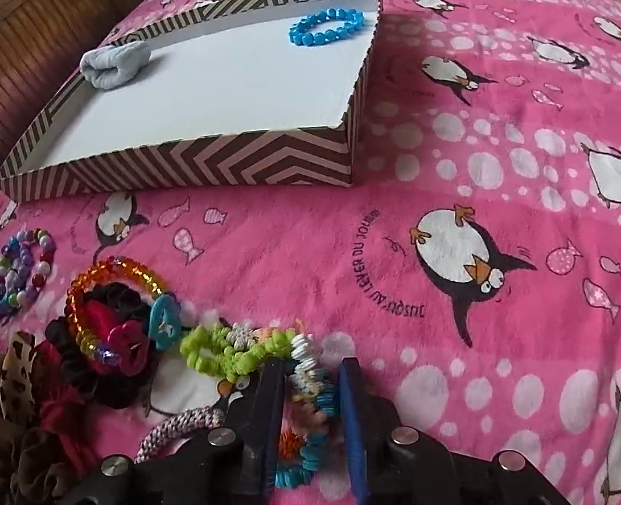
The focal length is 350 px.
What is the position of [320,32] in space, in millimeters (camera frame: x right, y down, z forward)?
(9, -187, 255)

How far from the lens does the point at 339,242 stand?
15.0 centimetres

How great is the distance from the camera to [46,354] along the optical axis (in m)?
0.129

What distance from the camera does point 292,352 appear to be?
0.118 m

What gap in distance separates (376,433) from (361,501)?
1.9 centimetres

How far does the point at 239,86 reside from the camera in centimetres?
23.4

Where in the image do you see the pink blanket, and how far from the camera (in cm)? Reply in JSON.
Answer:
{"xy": [499, 194], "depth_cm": 14.5}

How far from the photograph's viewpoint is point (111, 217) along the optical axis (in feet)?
0.645

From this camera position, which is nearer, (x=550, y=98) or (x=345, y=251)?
(x=345, y=251)

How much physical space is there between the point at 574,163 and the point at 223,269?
0.189 metres

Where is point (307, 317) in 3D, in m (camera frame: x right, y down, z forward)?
(-0.001, 0.025, 0.135)

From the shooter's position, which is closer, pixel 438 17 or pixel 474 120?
pixel 474 120

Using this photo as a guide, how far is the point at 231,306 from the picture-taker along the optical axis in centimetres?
14.5

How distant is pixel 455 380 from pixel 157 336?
11.7 cm

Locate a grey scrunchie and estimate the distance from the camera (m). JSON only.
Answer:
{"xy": [115, 64], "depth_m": 0.278}

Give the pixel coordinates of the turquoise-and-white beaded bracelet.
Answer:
[309,422]

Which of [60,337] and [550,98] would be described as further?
[550,98]

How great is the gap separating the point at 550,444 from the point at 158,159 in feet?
0.700

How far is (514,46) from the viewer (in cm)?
20.7

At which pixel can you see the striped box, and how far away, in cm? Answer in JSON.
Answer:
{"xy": [209, 163], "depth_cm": 16.3}

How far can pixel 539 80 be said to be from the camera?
183 mm
